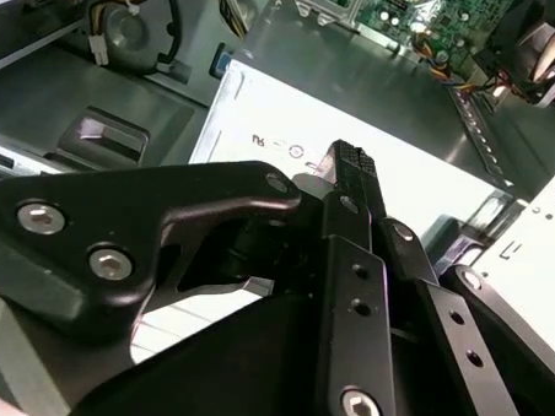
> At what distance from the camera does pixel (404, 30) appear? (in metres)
0.310 m
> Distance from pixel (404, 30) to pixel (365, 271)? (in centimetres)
25.9 cm
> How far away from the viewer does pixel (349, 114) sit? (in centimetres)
20.3 cm
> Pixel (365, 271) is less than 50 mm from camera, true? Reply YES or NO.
NO
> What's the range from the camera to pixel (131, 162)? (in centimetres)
23.1 cm
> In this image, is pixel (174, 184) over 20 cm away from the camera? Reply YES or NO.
NO
